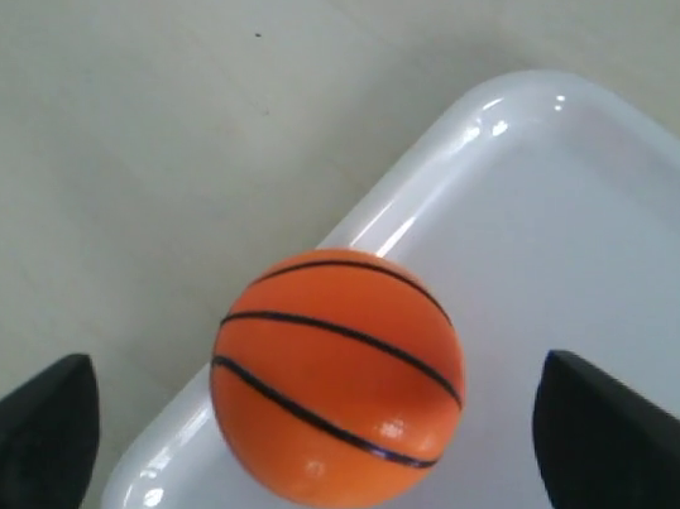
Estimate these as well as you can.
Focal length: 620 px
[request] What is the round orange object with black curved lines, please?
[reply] A toy basketball.
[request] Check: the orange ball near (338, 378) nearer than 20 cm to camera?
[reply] Yes.
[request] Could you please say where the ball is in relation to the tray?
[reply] The ball is over the edge of the white tray, between the two dark gripper fingers.
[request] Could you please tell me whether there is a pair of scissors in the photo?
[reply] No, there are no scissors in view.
